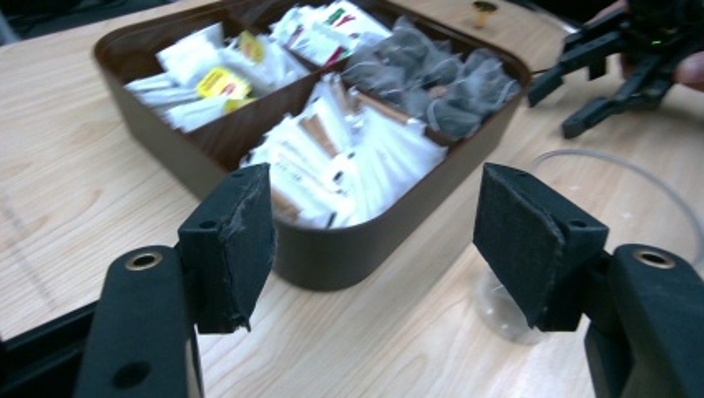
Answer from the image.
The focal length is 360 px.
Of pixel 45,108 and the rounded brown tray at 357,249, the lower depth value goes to the rounded brown tray at 357,249.
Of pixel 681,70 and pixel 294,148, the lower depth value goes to pixel 294,148.
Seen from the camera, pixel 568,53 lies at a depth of 33.8 centimetres.
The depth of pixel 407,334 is 20.0 centimetres.
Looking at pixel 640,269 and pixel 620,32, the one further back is pixel 620,32.
